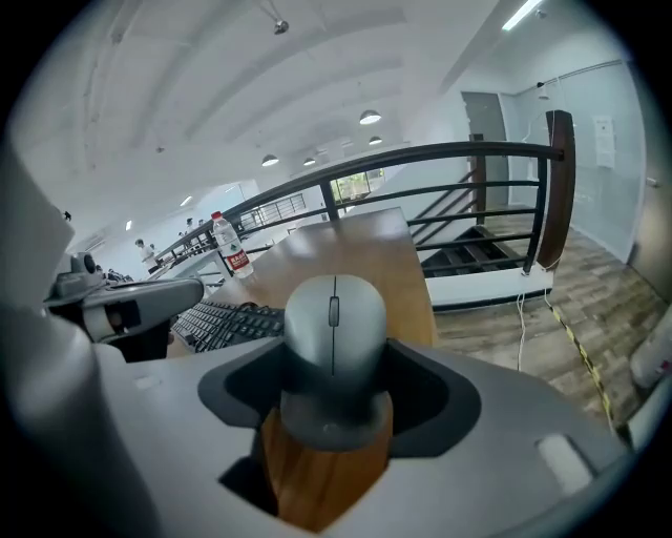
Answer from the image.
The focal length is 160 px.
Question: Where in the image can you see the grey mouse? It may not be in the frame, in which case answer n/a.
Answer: (x=334, y=326)

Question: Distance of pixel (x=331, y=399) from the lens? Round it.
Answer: 9cm

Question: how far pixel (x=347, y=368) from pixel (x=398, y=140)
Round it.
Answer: 658cm

